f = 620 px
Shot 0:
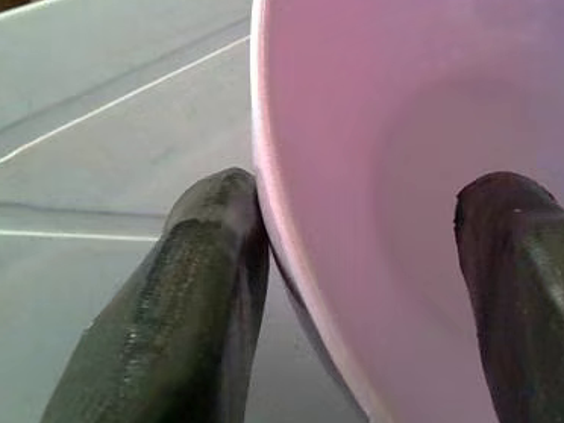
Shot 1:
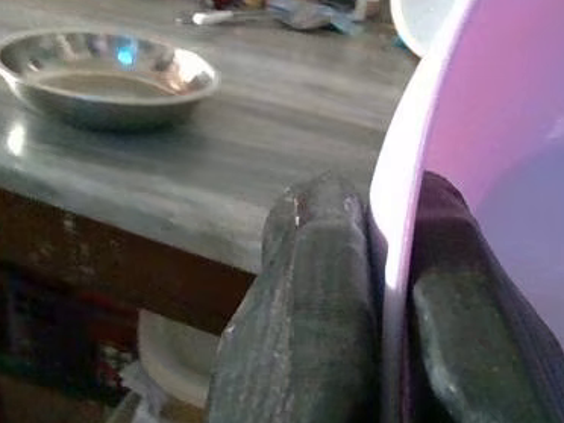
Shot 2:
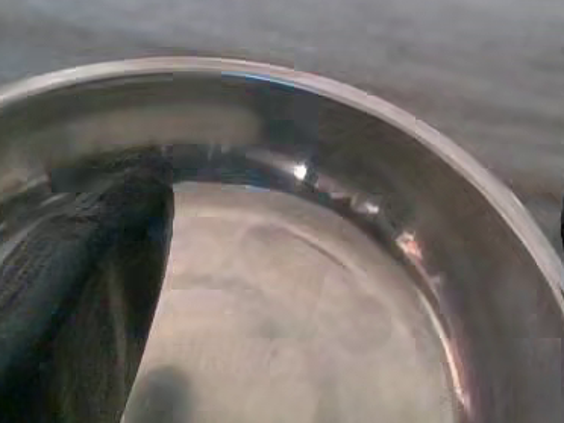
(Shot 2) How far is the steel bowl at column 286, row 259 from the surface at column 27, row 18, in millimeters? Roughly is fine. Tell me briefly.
My estimate is 116 mm.
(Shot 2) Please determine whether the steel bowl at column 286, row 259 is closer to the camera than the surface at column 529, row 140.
yep
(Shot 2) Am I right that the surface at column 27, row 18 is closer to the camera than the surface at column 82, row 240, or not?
nope
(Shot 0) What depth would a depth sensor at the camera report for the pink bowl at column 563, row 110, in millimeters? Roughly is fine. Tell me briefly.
Depth: 149 mm.
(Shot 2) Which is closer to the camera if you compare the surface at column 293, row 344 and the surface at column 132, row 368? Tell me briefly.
The surface at column 132, row 368 is closer.
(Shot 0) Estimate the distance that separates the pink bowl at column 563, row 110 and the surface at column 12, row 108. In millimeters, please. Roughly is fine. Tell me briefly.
Approximately 127 mm.
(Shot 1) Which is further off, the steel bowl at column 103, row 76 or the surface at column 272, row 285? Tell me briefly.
That would be the steel bowl at column 103, row 76.
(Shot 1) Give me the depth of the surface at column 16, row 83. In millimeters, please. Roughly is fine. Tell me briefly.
About 355 mm from the camera.
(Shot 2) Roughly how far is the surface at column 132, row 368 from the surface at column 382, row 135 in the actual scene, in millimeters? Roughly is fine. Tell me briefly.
Best guess: 77 mm.
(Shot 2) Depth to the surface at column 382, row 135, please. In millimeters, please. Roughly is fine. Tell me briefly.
Approximately 139 mm.
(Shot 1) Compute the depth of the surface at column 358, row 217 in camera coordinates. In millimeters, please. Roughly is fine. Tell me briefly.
76 mm or so.
